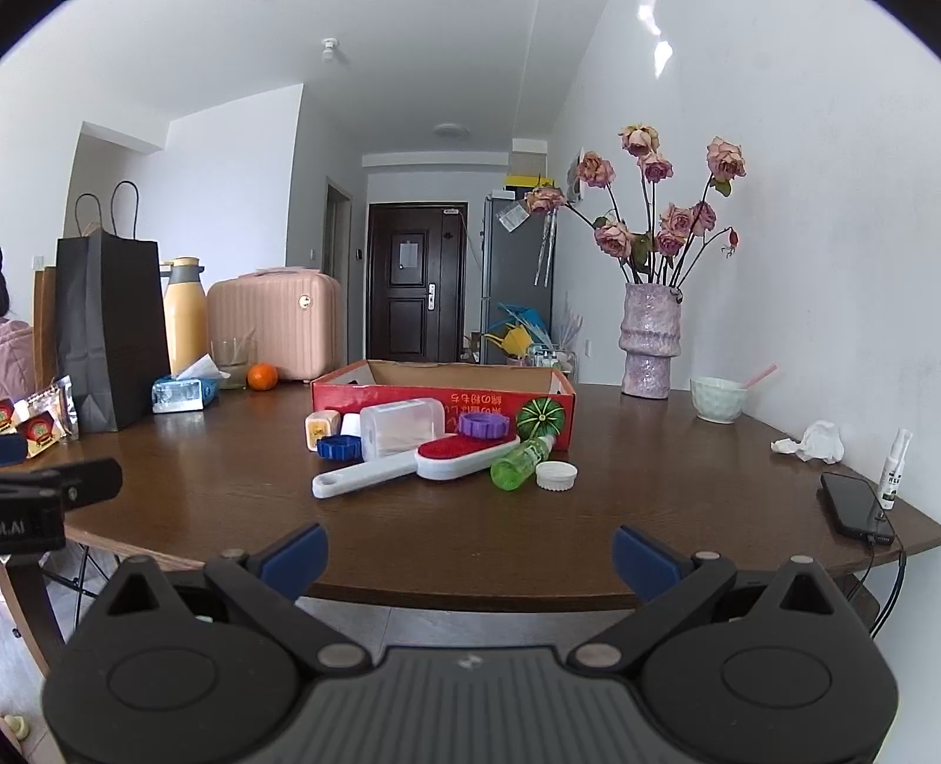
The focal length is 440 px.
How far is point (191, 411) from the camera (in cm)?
63.6
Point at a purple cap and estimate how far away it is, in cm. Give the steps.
Location: (475, 425)
Endpoints: (458, 426), (509, 426)
Size in the image = 509 - 458 = 51 px
True size: about 5.3 cm
Depth = focal length * true size / size in the image = 440 * 5.3 / 51 = 45.7 cm
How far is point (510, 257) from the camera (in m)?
3.194
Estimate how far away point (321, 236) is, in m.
3.413
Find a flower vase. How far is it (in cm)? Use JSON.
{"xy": [651, 306], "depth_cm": 79.6}
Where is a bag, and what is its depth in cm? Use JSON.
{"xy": [292, 306], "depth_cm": 82.4}
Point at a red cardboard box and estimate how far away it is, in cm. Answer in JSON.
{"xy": [390, 388], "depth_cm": 50.7}
